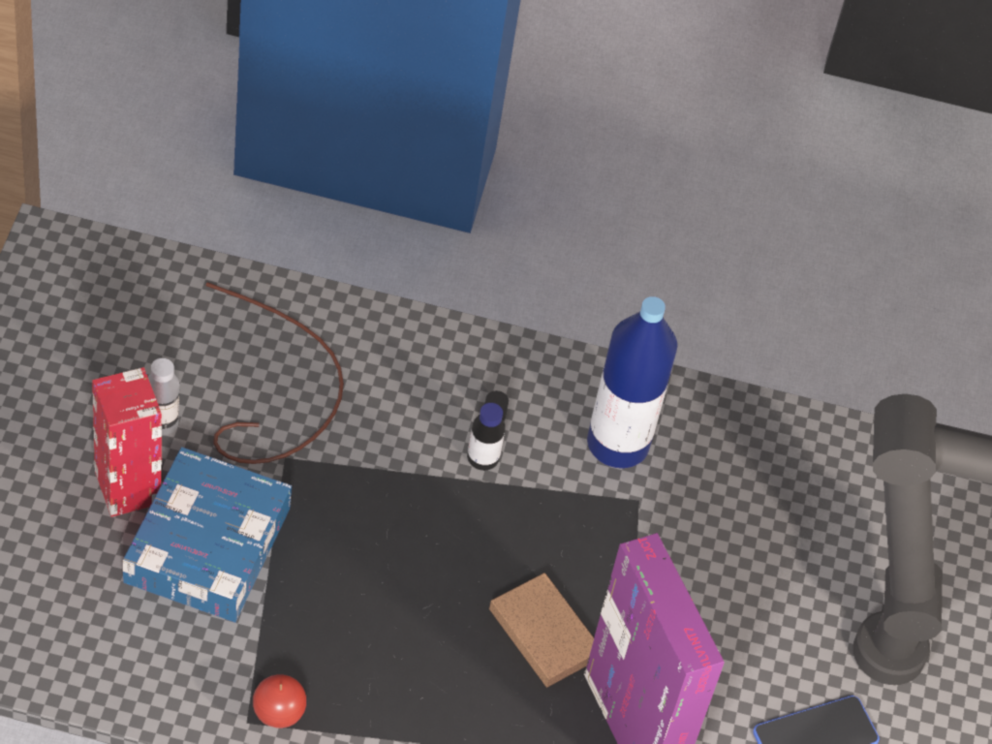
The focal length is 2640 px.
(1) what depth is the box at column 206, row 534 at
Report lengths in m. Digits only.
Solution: 3.42
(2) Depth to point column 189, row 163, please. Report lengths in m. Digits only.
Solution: 4.96
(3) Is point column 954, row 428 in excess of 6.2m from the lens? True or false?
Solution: False
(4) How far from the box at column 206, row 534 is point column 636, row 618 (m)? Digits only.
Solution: 0.60
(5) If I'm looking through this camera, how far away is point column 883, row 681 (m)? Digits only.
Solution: 3.46
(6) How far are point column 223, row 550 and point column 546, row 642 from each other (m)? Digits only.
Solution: 0.44
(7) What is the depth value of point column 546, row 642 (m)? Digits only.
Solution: 3.42
